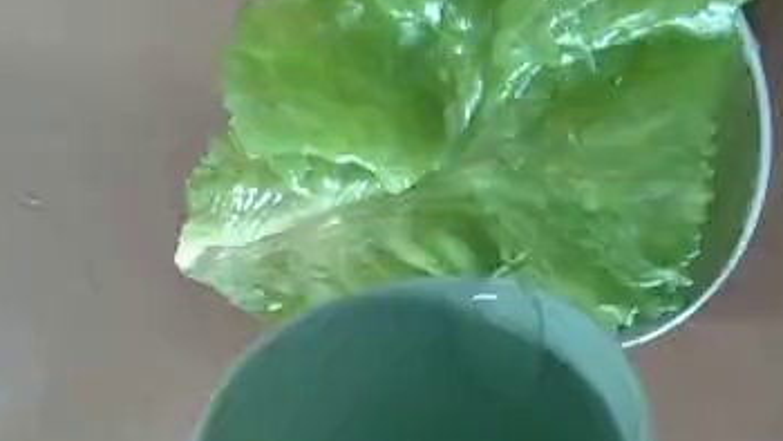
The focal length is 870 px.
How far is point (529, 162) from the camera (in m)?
0.201
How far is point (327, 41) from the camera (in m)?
0.196
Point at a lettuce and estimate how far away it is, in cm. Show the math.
Pixel: (484, 77)
Edges: (243, 14), (712, 148)
Span in the image = sqrt((712 - 243)^2 + (148 - 14)^2) = 488 px
Real span: about 10.9 cm
Distance from the camera = focal length * real span / span in the image = 870 * 10.9 / 488 = 19.4 cm
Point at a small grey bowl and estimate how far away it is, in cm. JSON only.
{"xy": [743, 182], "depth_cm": 18.4}
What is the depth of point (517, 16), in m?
0.173
